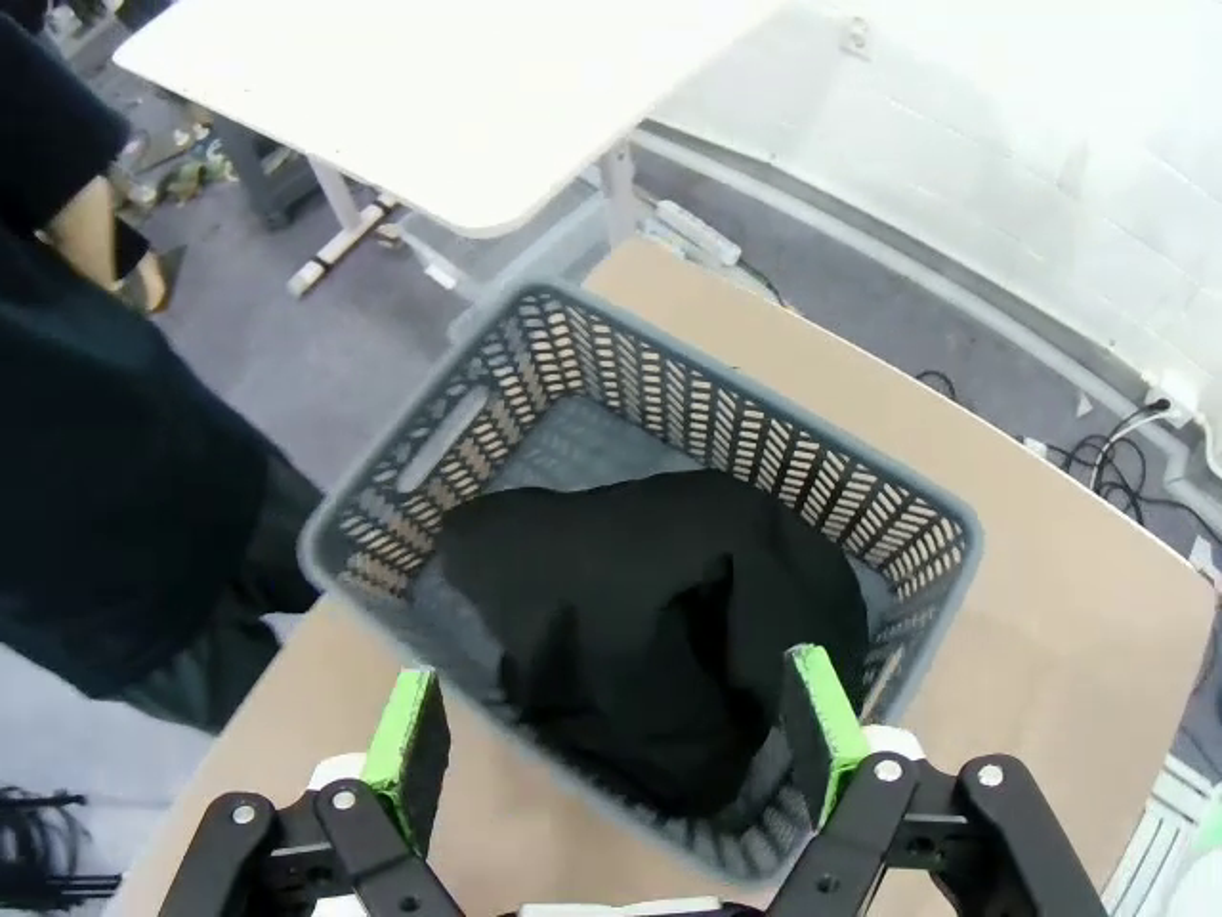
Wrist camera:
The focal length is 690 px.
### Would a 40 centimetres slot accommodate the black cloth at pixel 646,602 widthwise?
yes

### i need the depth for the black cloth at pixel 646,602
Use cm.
The camera sees the black cloth at pixel 646,602 at a depth of 26.3 centimetres.

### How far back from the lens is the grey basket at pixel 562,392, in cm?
The grey basket at pixel 562,392 is at a depth of 50.3 centimetres.

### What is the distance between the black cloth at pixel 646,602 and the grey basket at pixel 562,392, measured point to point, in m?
The segment joining the black cloth at pixel 646,602 and the grey basket at pixel 562,392 has a length of 0.266 metres.

